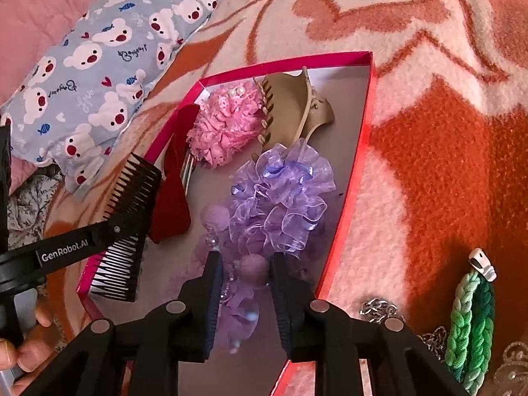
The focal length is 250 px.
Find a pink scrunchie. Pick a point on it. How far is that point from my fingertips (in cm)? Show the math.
Where the fingertips would meet: pixel (243, 263), depth ≈ 12.9 cm
Pink scrunchie: pixel (228, 120), depth ≈ 21.1 cm
Ahead = object depth - fingertip depth = 21.1 - 12.9 = 8.2 cm
Right of the fingertips ≈ -1.2 cm
Down from the fingertips ≈ -10.0 cm
Straight-line distance = sqrt(ahead^2 + right^2 + down^2) = sqrt(8.2^2 + (-1.2)^2 + (-10.0)^2) = 13.0 cm
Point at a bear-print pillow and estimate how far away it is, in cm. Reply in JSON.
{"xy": [80, 97], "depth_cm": 35.2}
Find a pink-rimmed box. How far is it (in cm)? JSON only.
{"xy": [230, 394], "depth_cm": 11.0}
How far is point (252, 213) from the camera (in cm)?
14.4
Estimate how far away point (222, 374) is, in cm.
11.7
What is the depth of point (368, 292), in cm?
11.9
